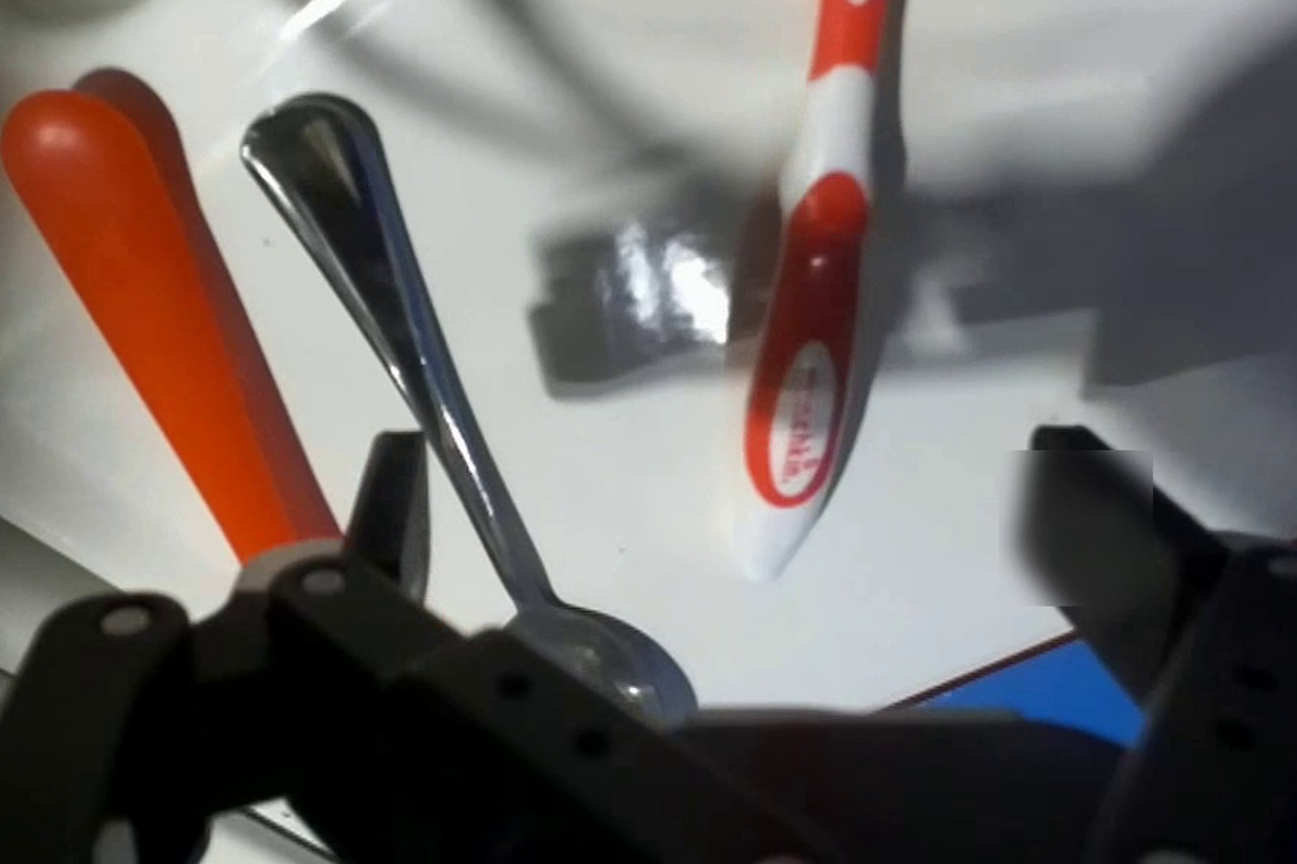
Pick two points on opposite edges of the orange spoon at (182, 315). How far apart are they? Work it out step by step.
Real span ~ 2.4 cm
Endpoints: (108, 345), (237, 293)
Span in the image = sqrt((237 - 108)**2 + (345 - 293)**2) = 139 px
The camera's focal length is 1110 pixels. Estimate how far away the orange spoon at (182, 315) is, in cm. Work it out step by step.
Depth = focal length * real span / span in the image = 1110 * 2.4 / 139 = 19.2 cm
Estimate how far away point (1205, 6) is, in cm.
15.3
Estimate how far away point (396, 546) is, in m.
0.124
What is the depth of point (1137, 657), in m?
0.132
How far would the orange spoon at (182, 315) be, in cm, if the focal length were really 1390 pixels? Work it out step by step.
Depth = focal length * real span / span in the image = 1390 * 2.4 / 139 = 24.0 cm
